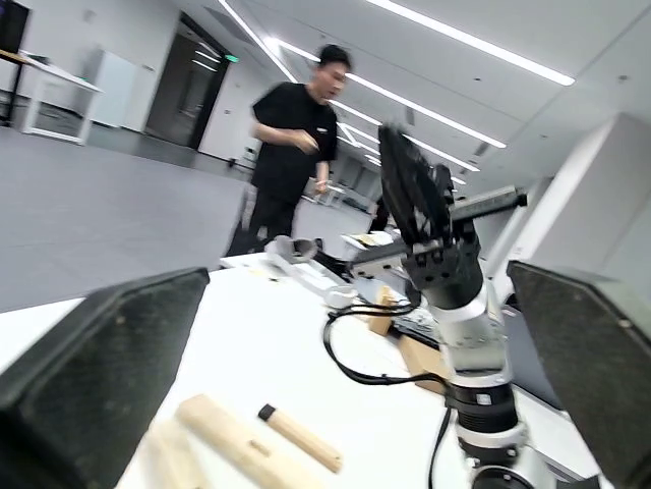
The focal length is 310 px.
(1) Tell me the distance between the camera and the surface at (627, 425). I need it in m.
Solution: The surface at (627, 425) sits about 0.054 m away.
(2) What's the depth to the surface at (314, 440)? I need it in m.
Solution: 0.423 m.
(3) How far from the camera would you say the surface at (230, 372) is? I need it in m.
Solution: About 0.493 m from the camera.
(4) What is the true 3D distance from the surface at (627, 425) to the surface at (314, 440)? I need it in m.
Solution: The distance is about 0.439 m.
